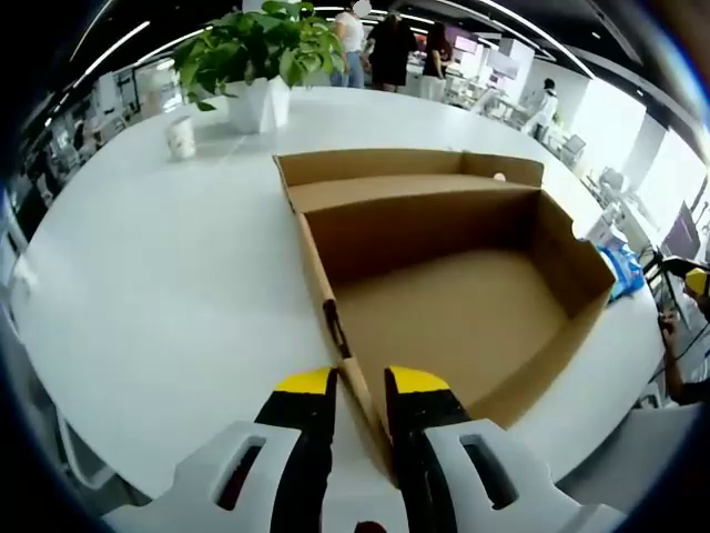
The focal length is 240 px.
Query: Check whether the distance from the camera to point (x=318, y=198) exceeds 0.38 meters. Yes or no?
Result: no
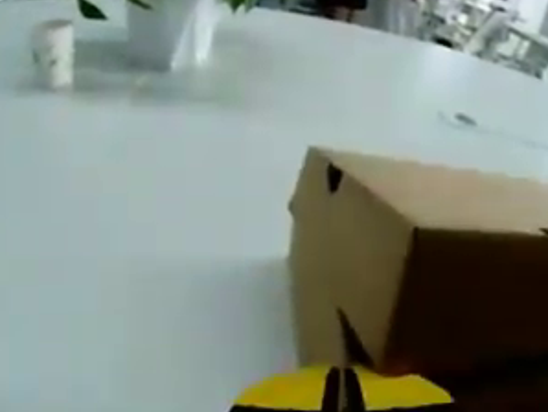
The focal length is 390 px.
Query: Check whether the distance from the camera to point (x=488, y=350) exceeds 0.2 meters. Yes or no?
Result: no
